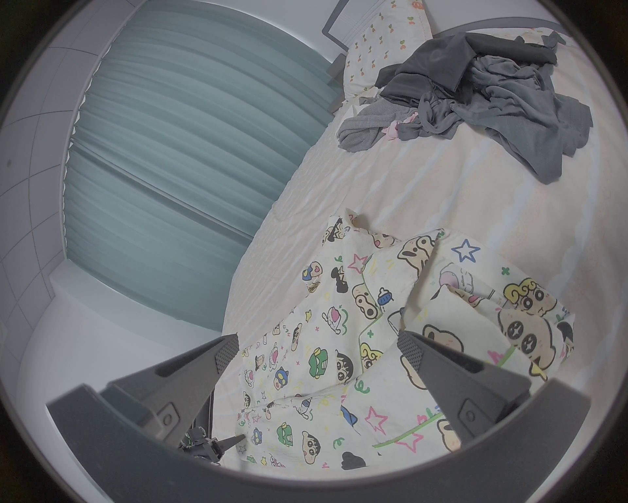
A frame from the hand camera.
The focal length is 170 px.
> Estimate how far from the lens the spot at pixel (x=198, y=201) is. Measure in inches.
49.7
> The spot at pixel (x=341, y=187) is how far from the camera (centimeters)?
41.5
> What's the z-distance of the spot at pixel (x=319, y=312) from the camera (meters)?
0.271
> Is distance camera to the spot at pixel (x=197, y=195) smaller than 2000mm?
Yes
